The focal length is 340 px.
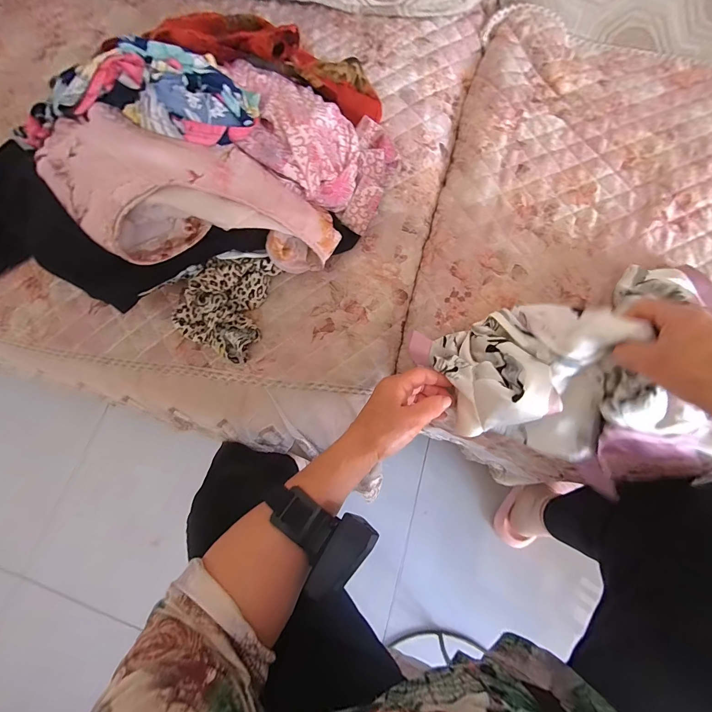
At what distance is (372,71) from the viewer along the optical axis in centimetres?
53.9

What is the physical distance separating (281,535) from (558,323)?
0.339 meters

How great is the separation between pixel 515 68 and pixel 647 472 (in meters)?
0.644

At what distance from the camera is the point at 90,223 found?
12.47 inches

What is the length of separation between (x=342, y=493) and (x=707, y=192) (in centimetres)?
64.6

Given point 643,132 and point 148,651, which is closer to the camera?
point 148,651

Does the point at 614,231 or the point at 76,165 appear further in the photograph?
the point at 614,231

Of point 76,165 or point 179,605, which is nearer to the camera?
point 179,605

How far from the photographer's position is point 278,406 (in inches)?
16.89

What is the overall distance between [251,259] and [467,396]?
0.955ft

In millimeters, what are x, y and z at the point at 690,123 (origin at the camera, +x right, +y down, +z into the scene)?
(519, -364, 534)

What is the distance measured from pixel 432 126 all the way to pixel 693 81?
45.5cm

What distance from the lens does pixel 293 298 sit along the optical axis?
44.7 centimetres

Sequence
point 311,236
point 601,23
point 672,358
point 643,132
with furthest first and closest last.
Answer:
1. point 601,23
2. point 643,132
3. point 311,236
4. point 672,358

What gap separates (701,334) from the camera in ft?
0.923

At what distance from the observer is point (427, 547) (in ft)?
2.558

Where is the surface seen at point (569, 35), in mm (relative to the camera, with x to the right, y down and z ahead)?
(383, -580, 601)

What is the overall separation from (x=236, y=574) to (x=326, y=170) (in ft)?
1.361

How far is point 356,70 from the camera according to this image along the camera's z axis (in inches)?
19.31

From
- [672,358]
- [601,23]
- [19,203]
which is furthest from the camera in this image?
[601,23]

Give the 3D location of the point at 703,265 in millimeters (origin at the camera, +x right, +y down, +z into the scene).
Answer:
(453, -120, 460)

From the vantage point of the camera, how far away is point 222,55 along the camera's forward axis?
1.305ft

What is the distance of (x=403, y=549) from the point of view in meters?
0.770
